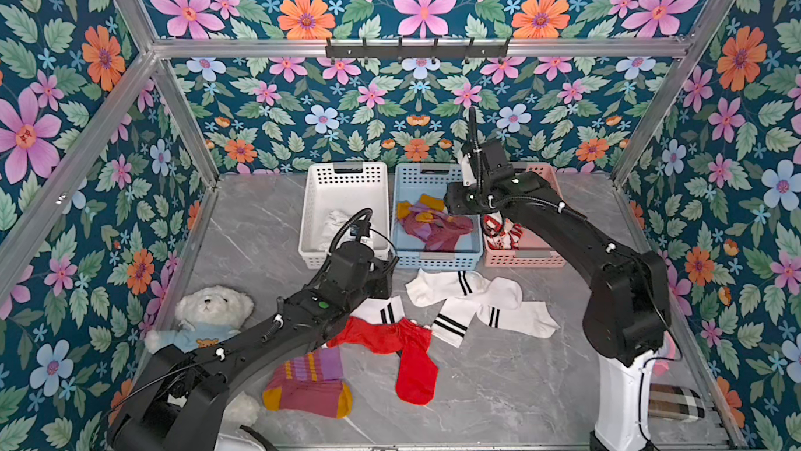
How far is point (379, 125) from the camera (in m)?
1.136
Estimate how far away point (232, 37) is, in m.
0.942
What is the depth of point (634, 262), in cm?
54.7
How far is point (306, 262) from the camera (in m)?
1.007
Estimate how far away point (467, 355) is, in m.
0.901
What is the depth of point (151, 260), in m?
0.998
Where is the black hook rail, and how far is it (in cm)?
(399, 52), 93.5 cm
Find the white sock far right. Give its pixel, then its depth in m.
(504, 308), 0.966 m
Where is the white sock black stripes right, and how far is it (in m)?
(429, 287), 0.998 m
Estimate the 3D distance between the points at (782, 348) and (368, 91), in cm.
97.8
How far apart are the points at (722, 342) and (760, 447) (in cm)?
19.3
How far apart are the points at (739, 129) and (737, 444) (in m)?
0.617
